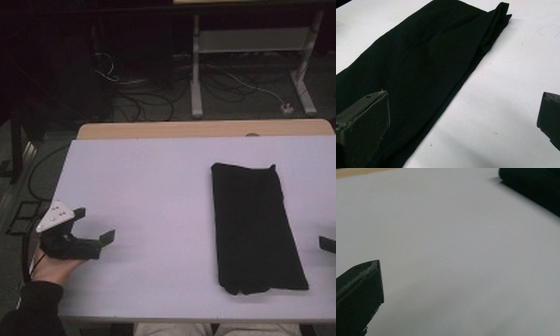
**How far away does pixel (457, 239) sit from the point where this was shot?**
The distance between the lens and pixel (457, 239) is 9.7 in.

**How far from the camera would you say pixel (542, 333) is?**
Looking through the camera, pixel (542, 333) is about 6.3 in away.

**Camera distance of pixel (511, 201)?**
The distance from the camera to pixel (511, 201) is 12.9 in.

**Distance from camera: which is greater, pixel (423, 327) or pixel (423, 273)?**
Depth comparison of pixel (423, 327) and pixel (423, 273): the farther is pixel (423, 273).

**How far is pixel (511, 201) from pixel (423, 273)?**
The Euclidean distance from pixel (511, 201) to pixel (423, 273) measures 8.6 in.

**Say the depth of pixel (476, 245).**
Pixel (476, 245) has a depth from the camera of 9.5 in.

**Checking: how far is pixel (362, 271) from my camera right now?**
The photo places pixel (362, 271) at a depth of 3.0 in.

